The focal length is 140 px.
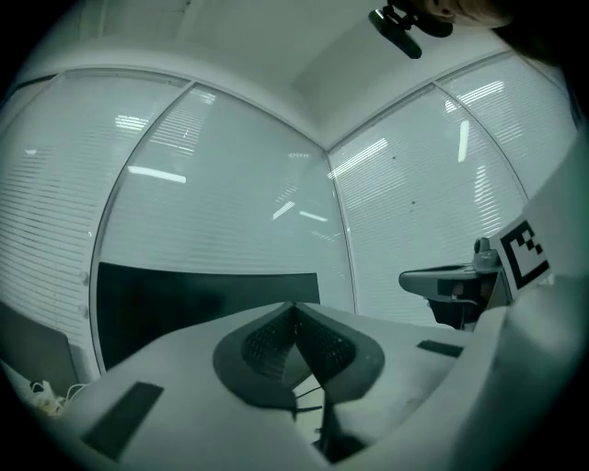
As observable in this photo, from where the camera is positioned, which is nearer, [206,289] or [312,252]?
[206,289]

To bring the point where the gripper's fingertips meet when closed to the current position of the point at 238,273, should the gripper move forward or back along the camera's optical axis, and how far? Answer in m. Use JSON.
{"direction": "forward", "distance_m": 0.356}

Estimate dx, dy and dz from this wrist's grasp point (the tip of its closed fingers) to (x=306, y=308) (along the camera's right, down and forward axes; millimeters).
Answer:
(0, 0, -16)

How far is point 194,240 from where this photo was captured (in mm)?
399

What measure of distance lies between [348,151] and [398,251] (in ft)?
3.063

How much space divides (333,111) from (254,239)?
1.697 meters

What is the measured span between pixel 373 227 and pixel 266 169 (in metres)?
0.761

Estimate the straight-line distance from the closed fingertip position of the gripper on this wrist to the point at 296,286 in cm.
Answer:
35.0

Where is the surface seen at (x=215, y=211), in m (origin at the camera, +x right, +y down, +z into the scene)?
(-0.292, -0.091, 0.470)

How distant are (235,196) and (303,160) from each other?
645 millimetres

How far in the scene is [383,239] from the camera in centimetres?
80.1

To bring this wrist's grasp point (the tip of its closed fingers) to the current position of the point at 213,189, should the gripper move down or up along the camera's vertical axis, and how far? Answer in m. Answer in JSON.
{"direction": "up", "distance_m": 0.231}

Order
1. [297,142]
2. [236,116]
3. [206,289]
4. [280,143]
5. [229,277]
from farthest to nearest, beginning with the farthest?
[297,142]
[280,143]
[236,116]
[229,277]
[206,289]

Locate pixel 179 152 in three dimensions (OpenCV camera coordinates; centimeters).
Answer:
(-46.7, -33.8, 41.4)

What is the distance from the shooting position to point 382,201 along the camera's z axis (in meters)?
0.828

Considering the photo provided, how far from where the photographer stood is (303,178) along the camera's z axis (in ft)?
2.880

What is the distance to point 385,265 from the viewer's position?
76.8 cm

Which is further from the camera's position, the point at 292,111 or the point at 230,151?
the point at 292,111

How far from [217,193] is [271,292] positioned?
1.377 feet

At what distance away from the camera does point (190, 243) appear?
0.387m

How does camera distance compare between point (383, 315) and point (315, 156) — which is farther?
point (315, 156)

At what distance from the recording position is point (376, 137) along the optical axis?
0.872 meters

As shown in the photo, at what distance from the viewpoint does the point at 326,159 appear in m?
1.217

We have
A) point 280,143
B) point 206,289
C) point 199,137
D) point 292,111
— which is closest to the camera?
point 206,289

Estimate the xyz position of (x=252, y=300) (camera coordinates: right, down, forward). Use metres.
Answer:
(-0.101, 0.156, 0.309)

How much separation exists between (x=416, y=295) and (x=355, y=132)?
53.37 inches

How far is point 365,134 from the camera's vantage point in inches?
37.49
